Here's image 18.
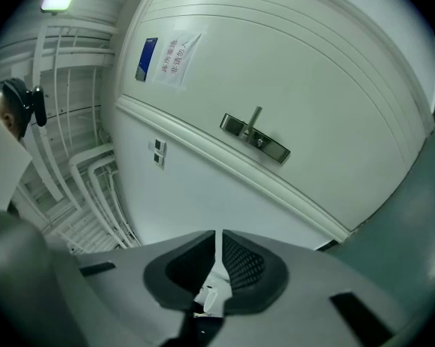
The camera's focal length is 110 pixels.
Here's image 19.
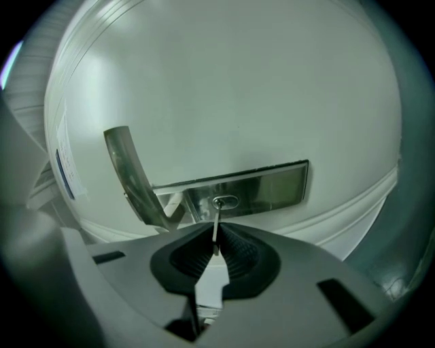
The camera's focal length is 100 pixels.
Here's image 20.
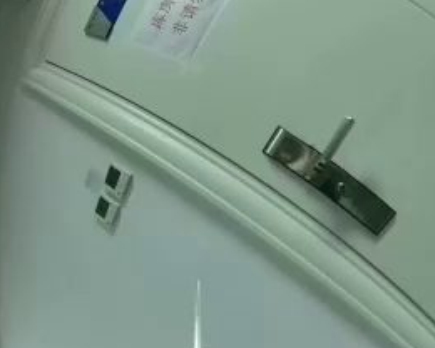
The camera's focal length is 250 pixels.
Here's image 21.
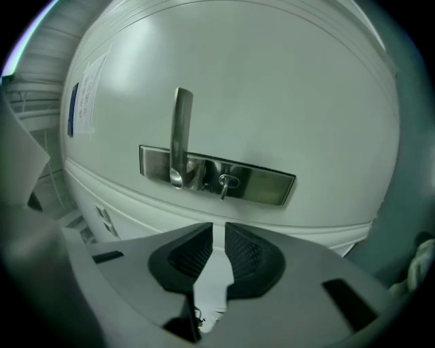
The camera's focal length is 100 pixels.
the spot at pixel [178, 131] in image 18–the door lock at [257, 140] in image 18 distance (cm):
40.9
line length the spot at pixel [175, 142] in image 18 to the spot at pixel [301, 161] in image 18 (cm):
67.3
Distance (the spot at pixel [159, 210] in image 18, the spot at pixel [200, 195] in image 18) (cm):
65.0
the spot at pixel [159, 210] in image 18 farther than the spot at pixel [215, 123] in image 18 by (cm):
58.9
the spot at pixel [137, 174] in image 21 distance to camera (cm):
21.6
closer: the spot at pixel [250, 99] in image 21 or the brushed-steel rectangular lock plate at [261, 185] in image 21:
spot at pixel [250, 99] in image 21
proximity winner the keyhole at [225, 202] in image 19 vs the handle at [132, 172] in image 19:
handle
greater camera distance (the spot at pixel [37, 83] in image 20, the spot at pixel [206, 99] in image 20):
spot at pixel [37, 83] in image 20
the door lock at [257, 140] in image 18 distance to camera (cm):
47.1
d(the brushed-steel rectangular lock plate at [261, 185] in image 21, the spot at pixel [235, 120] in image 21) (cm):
12.5
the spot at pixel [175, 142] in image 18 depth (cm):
64.4
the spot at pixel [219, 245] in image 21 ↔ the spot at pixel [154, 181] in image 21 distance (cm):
22.3
